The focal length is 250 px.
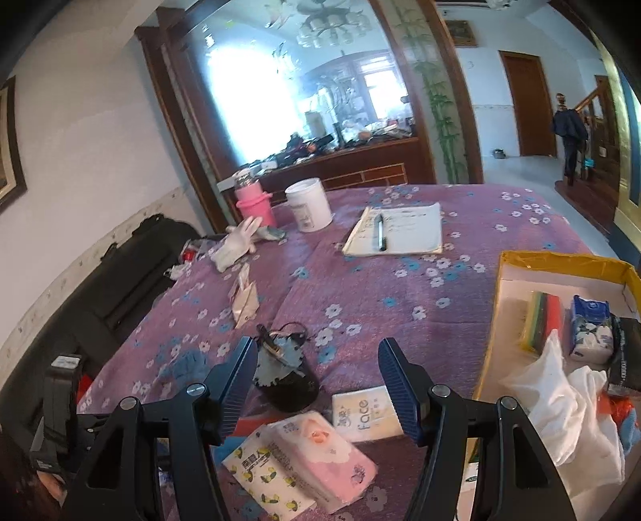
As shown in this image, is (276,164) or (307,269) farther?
(276,164)

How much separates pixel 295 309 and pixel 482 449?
30.2 cm

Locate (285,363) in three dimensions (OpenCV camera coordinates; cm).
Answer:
(-2.7, 7.5, 20.3)

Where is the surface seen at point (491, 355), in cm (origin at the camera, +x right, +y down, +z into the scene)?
(17.0, 7.6, 18.5)

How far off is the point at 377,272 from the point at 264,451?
11.29 inches

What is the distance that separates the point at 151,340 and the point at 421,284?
1.620 ft

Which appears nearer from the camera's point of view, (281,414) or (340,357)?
(281,414)

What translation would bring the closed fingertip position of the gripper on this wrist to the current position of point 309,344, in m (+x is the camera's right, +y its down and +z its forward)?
(-0.010, 0.044, 0.158)

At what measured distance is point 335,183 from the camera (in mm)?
1171

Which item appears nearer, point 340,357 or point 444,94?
point 340,357

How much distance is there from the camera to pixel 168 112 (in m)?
1.196

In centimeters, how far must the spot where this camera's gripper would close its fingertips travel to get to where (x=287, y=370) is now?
8.6

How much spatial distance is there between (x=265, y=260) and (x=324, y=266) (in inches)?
6.31

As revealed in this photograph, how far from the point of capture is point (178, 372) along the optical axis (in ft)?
0.862

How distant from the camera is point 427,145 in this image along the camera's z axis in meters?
0.927

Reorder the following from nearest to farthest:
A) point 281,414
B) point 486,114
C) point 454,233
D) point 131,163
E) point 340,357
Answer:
point 281,414
point 340,357
point 454,233
point 131,163
point 486,114

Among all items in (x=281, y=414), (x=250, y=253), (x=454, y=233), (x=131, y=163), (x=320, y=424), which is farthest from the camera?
(x=131, y=163)

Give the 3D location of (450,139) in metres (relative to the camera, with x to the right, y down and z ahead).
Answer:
(0.688, -0.704, 0.976)

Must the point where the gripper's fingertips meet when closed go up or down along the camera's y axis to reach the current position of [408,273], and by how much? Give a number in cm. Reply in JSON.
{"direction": "up", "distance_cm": 4.1}

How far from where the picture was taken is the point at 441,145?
1.015m

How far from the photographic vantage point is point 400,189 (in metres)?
0.593

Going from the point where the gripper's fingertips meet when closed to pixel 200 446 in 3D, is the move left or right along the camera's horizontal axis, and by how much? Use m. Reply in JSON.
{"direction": "left", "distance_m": 0.031}

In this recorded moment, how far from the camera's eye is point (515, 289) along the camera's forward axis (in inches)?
9.14

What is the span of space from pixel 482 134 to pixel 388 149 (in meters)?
3.606

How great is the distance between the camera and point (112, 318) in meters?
0.937

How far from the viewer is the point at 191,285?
1.761ft

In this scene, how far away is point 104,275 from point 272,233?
1117 millimetres
